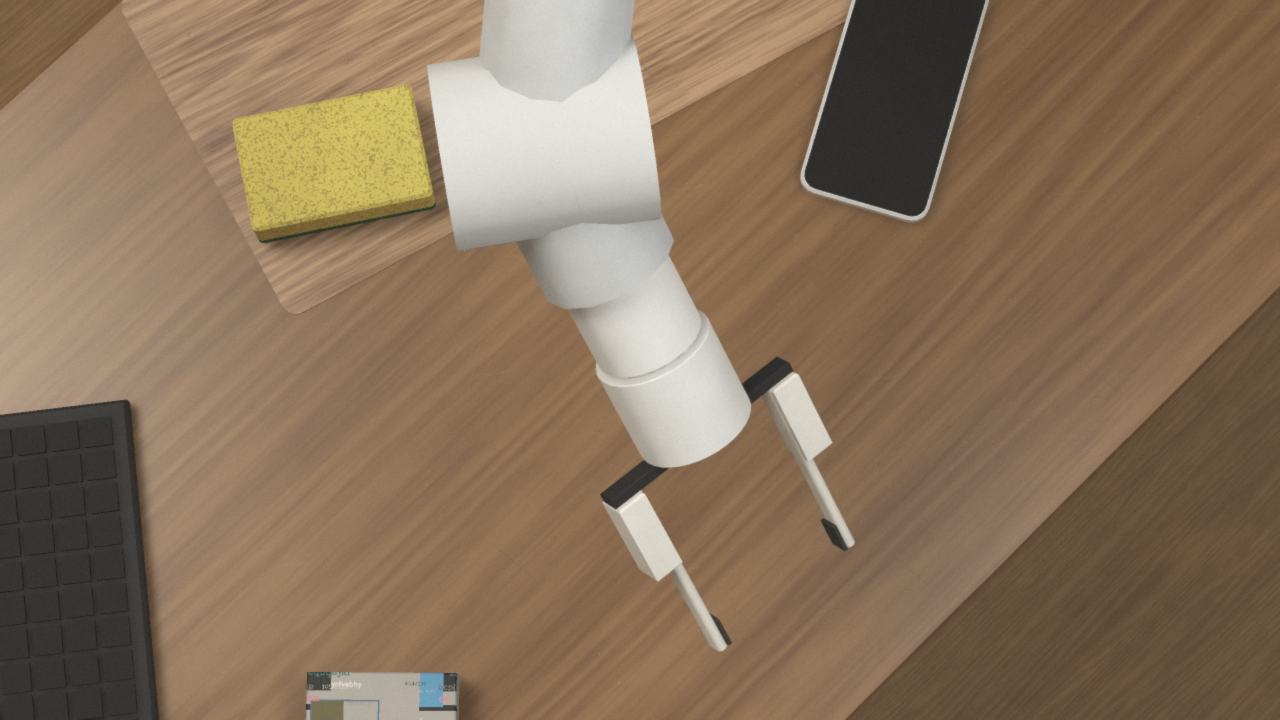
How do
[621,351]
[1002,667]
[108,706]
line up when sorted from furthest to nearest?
[1002,667] > [108,706] > [621,351]

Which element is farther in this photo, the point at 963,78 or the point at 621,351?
the point at 963,78

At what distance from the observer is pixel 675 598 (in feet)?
5.14

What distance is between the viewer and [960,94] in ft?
5.30

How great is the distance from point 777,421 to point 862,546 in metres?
0.24

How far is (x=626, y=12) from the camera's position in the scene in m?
1.21

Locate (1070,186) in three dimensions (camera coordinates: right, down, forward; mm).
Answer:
(251, -101, 1613)

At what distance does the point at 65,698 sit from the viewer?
1.53 meters

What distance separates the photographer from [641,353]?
4.182 feet

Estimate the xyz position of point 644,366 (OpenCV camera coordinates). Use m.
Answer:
(0.002, 0.003, 1.279)

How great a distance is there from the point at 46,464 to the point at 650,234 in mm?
474

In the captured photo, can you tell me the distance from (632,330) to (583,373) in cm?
32.4

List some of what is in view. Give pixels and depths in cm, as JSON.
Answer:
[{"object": "sponge", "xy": [333, 163], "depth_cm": 157.8}]

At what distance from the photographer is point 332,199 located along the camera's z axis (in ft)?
5.16

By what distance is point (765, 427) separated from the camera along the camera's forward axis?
158.5 centimetres

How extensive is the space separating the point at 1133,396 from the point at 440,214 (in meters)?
0.41

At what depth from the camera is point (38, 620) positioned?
1544 mm

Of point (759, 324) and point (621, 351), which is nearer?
point (621, 351)
